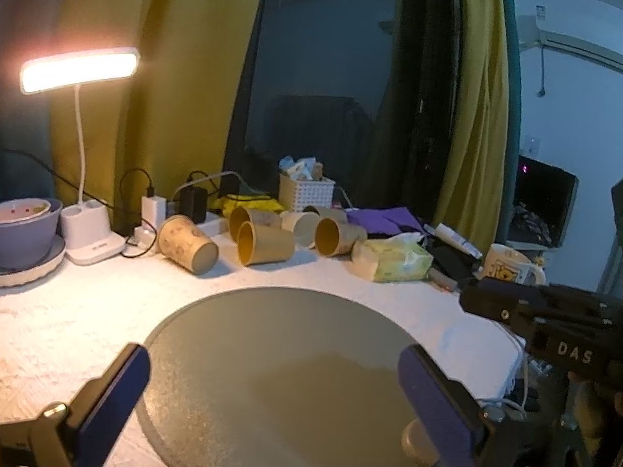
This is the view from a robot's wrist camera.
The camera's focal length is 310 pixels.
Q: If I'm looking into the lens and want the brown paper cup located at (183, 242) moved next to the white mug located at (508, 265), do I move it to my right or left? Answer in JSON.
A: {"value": "left"}
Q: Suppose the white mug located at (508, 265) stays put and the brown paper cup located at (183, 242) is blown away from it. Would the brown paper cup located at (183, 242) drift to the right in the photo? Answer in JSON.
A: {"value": "no"}
